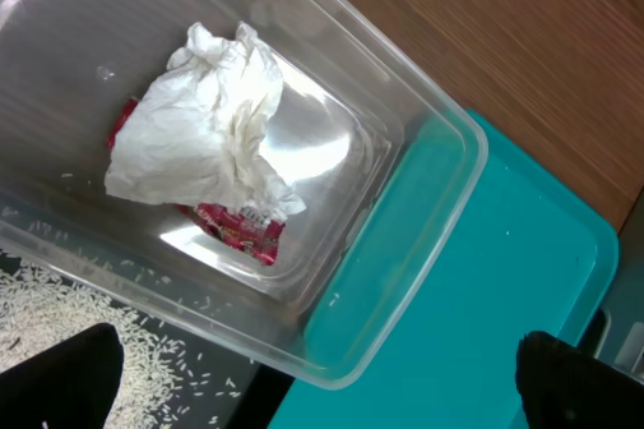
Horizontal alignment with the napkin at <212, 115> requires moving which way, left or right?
left

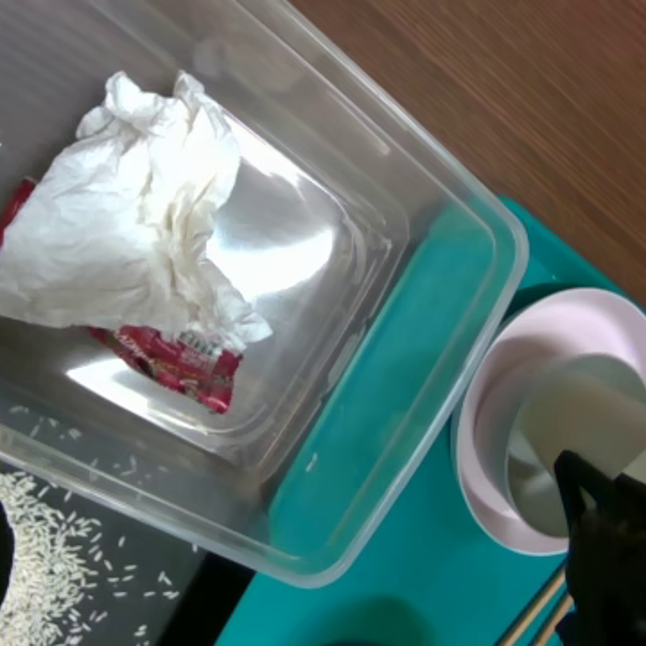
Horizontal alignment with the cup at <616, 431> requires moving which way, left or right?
right

